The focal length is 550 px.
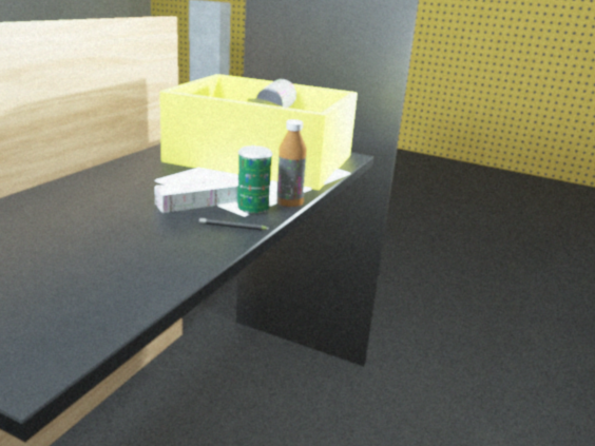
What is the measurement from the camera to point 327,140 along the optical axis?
1.229m

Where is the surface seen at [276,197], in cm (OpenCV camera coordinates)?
(-4.3, -5.3, 114.3)

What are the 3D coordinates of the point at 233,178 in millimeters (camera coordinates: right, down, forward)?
(-134, -93, 1151)

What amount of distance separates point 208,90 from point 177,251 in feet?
2.250

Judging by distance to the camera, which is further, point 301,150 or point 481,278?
point 481,278

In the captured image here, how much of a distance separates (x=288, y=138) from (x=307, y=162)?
0.143 metres

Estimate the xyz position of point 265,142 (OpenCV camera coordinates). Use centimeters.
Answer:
(-7.3, -18.0, 123.6)

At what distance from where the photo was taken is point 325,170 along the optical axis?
49.73 inches

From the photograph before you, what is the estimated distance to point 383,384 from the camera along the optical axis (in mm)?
1918

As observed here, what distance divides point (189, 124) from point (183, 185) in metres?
0.240

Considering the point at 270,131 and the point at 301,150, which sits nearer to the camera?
the point at 301,150

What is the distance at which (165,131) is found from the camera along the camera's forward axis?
130.7 cm

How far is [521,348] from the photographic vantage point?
2168 millimetres

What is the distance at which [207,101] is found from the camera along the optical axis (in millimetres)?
1244

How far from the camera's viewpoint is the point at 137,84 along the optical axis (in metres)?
1.555

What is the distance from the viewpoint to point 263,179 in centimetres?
105.5

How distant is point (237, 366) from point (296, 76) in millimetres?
1016

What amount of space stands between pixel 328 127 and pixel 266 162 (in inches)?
9.20

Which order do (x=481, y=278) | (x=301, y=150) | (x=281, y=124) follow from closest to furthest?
(x=301, y=150), (x=281, y=124), (x=481, y=278)

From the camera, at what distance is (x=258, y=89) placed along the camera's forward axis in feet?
4.911

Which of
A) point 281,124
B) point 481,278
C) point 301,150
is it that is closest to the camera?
point 301,150

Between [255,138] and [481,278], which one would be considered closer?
[255,138]

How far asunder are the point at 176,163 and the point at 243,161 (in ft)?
1.135
